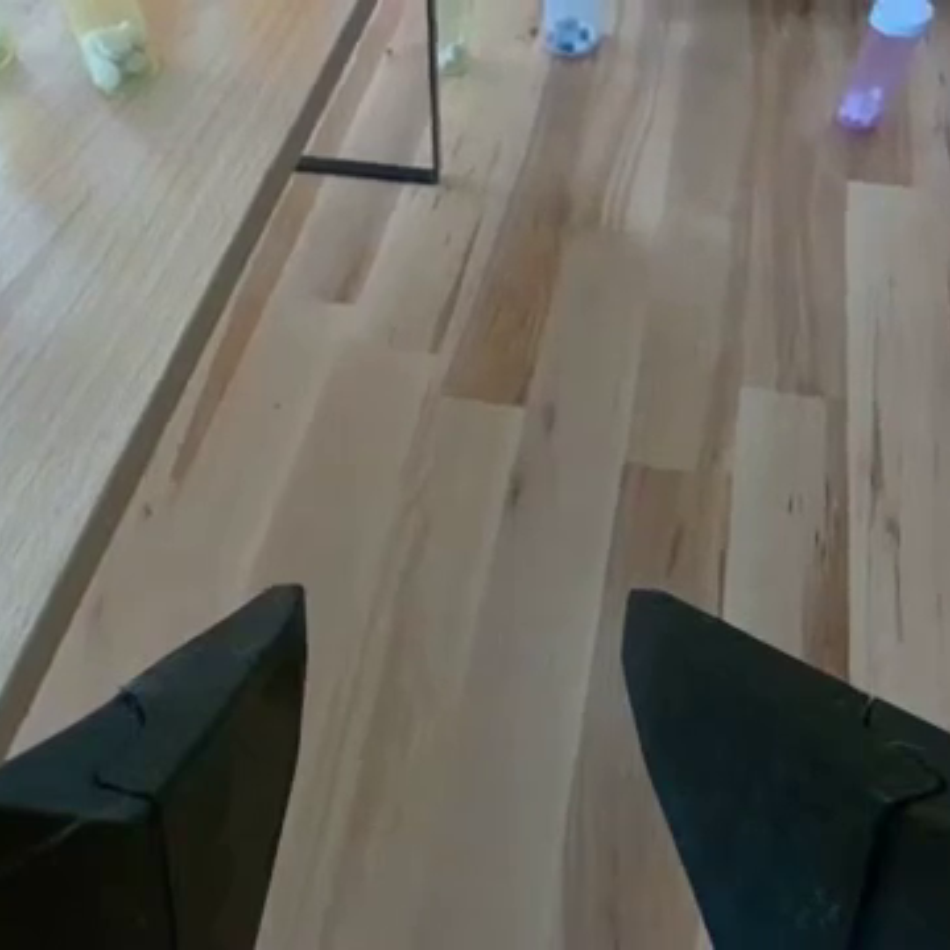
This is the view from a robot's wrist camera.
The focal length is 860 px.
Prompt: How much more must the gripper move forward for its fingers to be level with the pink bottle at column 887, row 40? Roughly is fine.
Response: 36 cm

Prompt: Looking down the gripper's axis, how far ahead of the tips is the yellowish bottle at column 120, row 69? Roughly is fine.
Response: 20 cm

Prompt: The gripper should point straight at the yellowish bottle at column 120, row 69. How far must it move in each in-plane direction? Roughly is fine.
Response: Left by 10 cm; up by 9 cm

